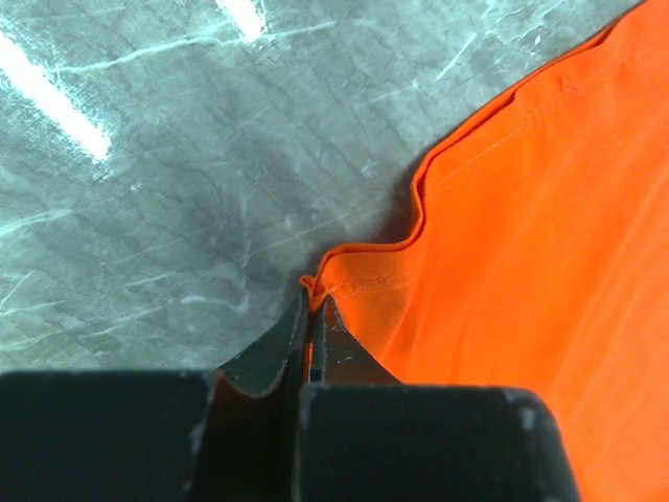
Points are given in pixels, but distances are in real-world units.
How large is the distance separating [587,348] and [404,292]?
13.7cm

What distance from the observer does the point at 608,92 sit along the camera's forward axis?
0.550ft

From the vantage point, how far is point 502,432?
0.102ft

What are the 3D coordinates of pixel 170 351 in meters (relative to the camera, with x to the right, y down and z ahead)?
(-0.061, 0.037, 0.153)

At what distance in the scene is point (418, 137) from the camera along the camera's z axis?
0.150 meters

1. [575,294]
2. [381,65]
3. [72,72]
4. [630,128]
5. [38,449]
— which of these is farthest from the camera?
[575,294]

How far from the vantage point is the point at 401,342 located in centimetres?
18.3

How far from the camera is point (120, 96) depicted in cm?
11.5

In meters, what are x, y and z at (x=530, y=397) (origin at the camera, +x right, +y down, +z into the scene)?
(0.016, 0.012, 0.033)

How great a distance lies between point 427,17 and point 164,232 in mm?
112

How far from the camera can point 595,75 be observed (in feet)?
0.532

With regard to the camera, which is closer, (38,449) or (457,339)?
(38,449)

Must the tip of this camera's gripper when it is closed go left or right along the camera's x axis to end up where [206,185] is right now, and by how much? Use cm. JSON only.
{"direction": "left", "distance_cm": 3.5}

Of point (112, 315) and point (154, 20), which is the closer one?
point (154, 20)

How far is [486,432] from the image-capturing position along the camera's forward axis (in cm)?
3.1

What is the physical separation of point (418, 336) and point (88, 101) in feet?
0.497

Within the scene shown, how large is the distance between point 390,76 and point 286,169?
0.154 ft

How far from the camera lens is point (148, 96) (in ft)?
0.385

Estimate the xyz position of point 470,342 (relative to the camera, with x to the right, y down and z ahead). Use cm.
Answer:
(6.7, 4.3, 20.0)

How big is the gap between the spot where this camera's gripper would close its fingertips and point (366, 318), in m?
0.028

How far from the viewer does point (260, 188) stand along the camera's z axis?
13.9 cm

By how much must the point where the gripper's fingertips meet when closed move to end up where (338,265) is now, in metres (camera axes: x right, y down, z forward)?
(0.008, -0.013, 0.006)

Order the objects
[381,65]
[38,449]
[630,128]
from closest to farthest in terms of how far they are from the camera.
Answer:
[38,449], [381,65], [630,128]

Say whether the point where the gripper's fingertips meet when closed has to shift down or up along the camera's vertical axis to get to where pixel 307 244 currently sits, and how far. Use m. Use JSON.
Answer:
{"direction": "up", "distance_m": 0.021}

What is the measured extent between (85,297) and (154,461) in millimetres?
126

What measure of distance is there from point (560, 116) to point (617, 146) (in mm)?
39

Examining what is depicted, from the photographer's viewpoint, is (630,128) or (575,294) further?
(575,294)
